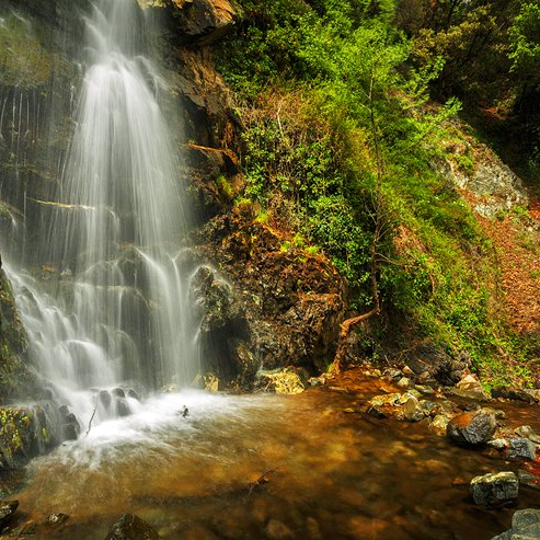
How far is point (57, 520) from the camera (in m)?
3.377
